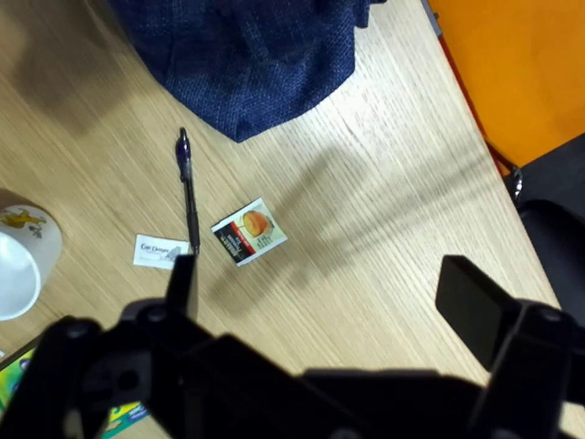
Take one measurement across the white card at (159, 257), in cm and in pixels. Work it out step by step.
Physical span ≈ 3.6 cm
Edge pixels: (158, 268), (163, 238)
Apparent span = √((163 - 158)² + (268 - 238)²) = 30 px
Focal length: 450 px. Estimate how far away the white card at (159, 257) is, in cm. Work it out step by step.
Distance = focal length · physical span / apparent span = 450 · 3.6 / 30 = 54.0 cm
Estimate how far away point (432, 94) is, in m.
0.430
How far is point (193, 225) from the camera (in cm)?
47.9
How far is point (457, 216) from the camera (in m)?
0.479
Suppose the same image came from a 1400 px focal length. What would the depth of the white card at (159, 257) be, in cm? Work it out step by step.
Distance = focal length · physical span / apparent span = 1400 · 3.6 / 30 = 168.0 cm
